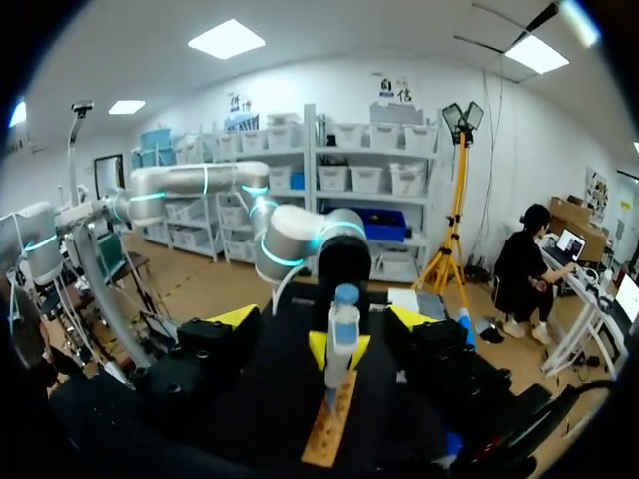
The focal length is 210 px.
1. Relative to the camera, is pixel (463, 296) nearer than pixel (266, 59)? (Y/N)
Y
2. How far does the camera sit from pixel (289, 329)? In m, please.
0.64
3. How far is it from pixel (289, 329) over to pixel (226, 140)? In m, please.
2.16
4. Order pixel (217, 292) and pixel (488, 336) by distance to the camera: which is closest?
pixel (488, 336)
